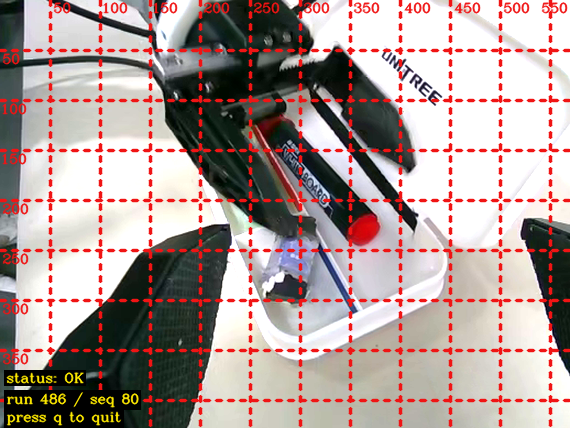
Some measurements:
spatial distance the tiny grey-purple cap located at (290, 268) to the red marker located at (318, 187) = 5.1 centimeters
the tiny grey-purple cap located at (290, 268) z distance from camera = 18.2 centimeters
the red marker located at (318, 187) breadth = 1.7 centimeters
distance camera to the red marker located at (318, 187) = 21.7 centimeters
